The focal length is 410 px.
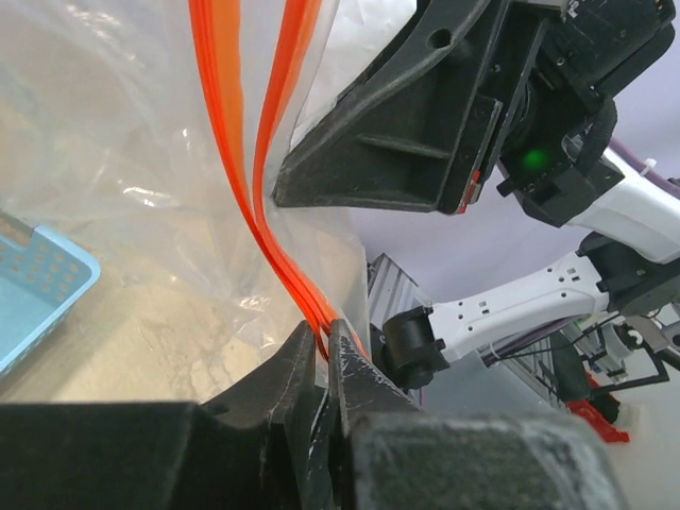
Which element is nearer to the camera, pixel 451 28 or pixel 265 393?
pixel 265 393

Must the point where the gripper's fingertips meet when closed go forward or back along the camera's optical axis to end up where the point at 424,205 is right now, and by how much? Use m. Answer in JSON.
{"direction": "forward", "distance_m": 0.026}

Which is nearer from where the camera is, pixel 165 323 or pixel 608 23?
pixel 608 23

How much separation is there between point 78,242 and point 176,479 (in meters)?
0.498

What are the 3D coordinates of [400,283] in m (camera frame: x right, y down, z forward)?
(0.107, 0.048, 0.815)

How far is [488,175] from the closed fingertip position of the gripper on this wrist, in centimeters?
10.3

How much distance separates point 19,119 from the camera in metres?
0.454

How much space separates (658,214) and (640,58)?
18.7 centimetres

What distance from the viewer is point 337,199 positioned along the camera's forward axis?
147mm

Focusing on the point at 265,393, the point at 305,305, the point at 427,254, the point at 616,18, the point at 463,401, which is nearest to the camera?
the point at 265,393

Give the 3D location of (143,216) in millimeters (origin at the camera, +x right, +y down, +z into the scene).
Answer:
(-247, -52, 504)

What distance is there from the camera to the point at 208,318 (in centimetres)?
50.0

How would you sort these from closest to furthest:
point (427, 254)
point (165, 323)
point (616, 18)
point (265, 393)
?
1. point (265, 393)
2. point (616, 18)
3. point (165, 323)
4. point (427, 254)

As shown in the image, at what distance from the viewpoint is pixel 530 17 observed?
0.529 feet

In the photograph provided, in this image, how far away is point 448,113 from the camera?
6.52 inches

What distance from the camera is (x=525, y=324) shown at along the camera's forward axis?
18.95 inches

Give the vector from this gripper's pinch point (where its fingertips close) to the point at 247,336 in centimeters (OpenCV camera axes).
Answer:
(-11.6, 7.3, 37.2)

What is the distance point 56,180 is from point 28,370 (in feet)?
0.714

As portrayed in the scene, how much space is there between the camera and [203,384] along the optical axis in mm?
448

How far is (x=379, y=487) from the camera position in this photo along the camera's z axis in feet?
0.103

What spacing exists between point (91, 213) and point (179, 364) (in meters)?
0.201

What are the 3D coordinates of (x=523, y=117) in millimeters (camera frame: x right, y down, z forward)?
(101, -81, 234)

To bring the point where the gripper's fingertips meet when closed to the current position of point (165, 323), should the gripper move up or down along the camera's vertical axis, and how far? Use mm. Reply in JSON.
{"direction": "down", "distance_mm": 47}

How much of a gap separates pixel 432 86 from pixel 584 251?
0.385m

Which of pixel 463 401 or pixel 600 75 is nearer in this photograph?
pixel 600 75

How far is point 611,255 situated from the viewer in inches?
17.36
